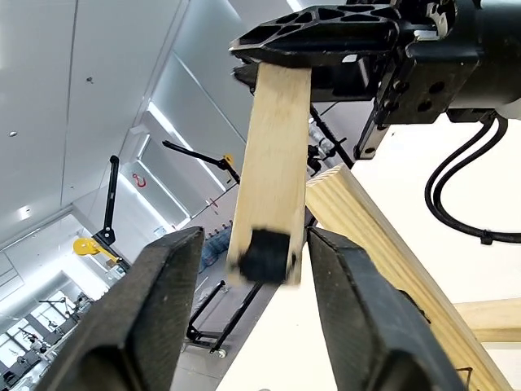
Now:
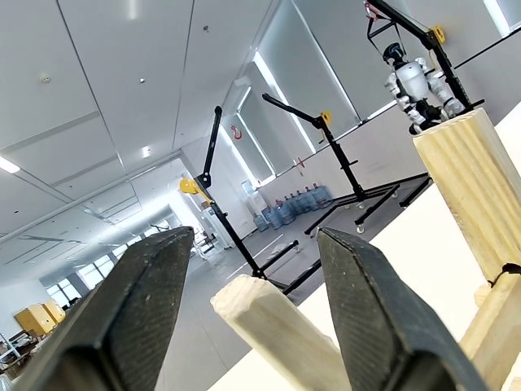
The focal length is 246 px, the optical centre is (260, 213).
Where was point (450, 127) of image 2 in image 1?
[323, 181]
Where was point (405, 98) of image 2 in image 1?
hidden
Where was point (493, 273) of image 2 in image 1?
hidden
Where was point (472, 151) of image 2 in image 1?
[344, 200]
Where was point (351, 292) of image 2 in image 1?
on the gripper
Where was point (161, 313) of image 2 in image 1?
on the gripper
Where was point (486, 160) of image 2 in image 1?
[356, 206]
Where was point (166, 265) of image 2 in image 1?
on the gripper
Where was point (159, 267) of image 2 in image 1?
on the gripper
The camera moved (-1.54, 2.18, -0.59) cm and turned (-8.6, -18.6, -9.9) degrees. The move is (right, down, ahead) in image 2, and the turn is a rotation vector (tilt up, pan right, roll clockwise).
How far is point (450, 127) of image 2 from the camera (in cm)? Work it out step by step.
In image 1: (323, 181)
Lens distortion: small
With the camera's turn undone = (323, 181) rotated by (8.6, 18.6, 9.9) degrees = (433, 155)
Disparity in y = 155 - 127 = 28 px
Pixels from centre = 155 - 213 = -58 px
Depth = (focal length · move down - pixels from centre · move ahead) / disparity = (246 · 2.18 - (-58) · (-0.59)) / 28 = (536.28 - 34.22) / 28 = 502.06 / 28 = 17.9 cm
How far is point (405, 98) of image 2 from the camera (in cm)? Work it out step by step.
In image 1: hidden, so can't triangulate
Depth ≈ 171.8 cm
